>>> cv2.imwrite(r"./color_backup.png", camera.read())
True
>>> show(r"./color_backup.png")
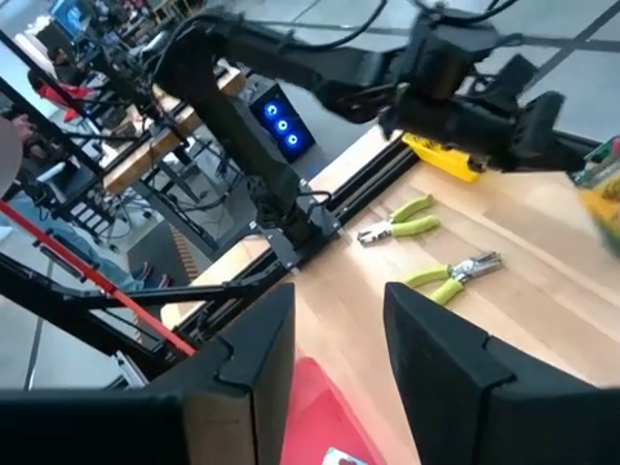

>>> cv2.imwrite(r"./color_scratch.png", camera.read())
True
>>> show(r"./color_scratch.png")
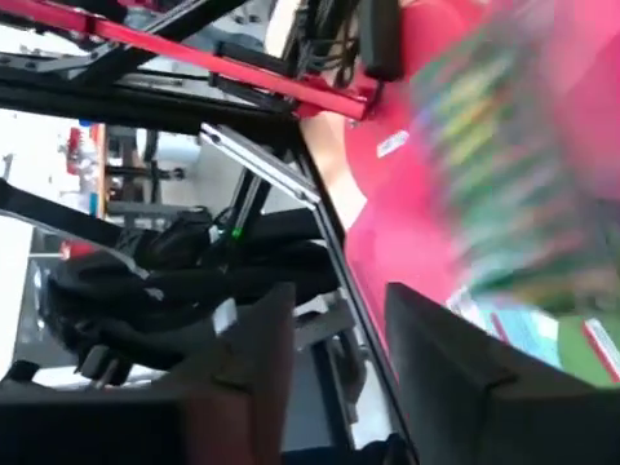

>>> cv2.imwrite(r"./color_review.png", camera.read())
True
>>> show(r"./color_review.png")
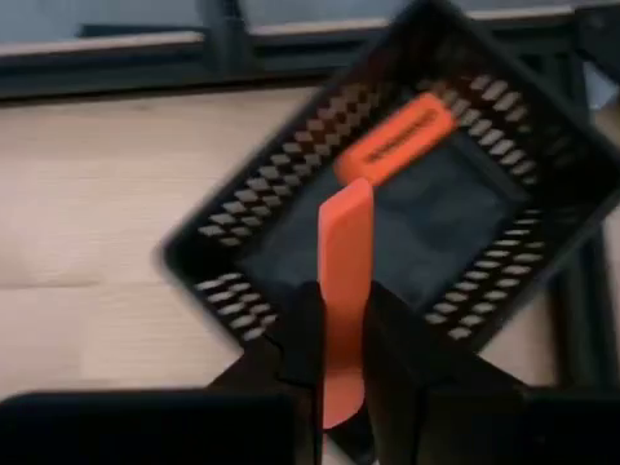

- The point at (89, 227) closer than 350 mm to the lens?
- yes
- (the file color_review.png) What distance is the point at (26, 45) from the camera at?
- approximately 224 mm
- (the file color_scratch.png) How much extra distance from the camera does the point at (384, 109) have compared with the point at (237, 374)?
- approximately 238 mm
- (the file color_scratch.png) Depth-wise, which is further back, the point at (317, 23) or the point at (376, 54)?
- the point at (317, 23)
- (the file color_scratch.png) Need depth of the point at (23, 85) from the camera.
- approximately 372 mm
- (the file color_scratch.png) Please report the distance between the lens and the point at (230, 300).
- approximately 893 mm
